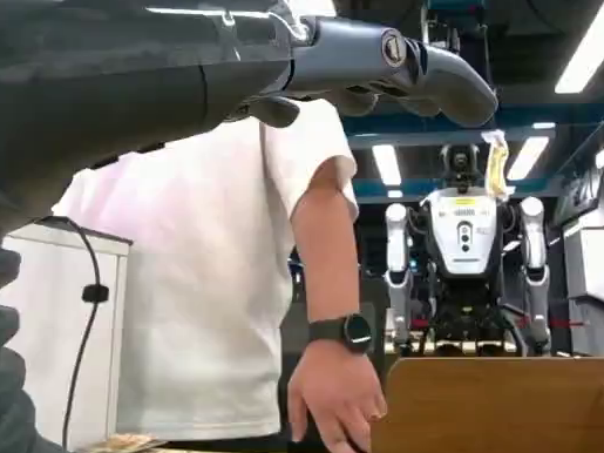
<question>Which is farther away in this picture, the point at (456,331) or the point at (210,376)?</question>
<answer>the point at (456,331)</answer>
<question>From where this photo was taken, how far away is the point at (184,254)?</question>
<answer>28.0 inches</answer>
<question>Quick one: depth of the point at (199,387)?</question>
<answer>27.4 inches</answer>
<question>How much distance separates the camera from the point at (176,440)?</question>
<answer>27.0 inches</answer>
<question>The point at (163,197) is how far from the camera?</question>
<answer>28.3 inches</answer>
